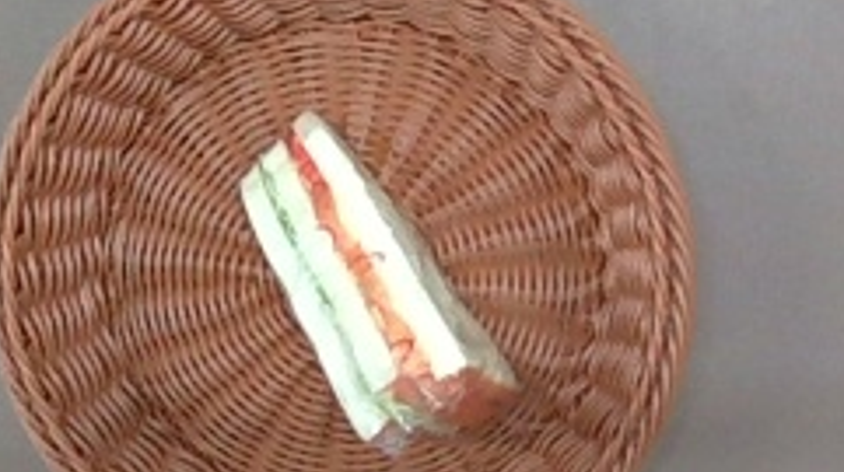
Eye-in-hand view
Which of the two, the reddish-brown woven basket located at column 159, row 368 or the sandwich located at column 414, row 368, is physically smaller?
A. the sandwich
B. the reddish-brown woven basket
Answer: A
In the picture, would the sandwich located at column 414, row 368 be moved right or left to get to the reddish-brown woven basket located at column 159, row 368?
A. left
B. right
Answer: A
